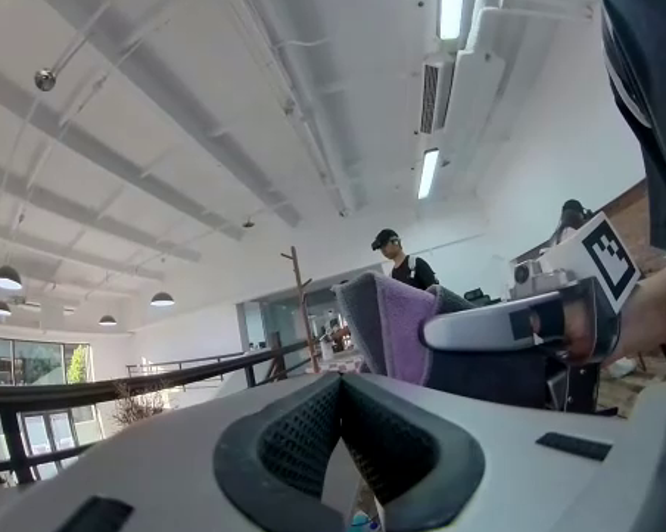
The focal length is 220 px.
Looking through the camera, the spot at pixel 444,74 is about 1.5 meters away.
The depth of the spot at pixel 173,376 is 0.9 meters.
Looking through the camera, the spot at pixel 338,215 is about 5.0 meters away.
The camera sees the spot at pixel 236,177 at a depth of 3.2 meters.
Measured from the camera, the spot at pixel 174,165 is 2.9 meters away.
